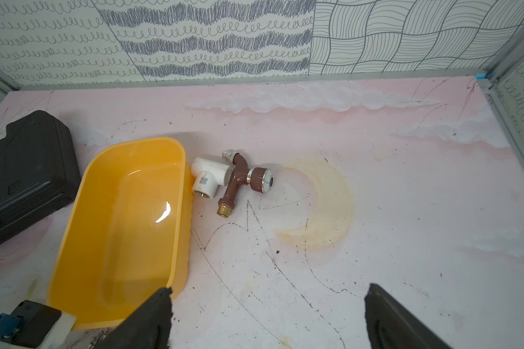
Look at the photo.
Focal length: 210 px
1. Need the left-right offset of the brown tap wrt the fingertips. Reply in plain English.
Close to 0.6in left.
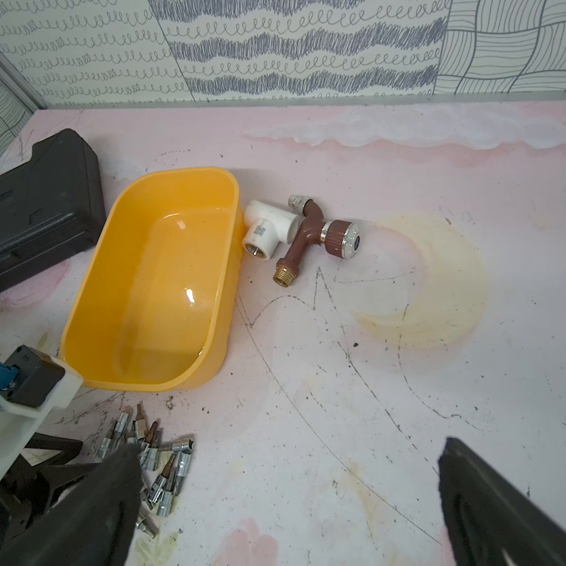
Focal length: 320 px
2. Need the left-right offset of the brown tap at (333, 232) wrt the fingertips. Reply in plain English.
Close to 1.9in right.
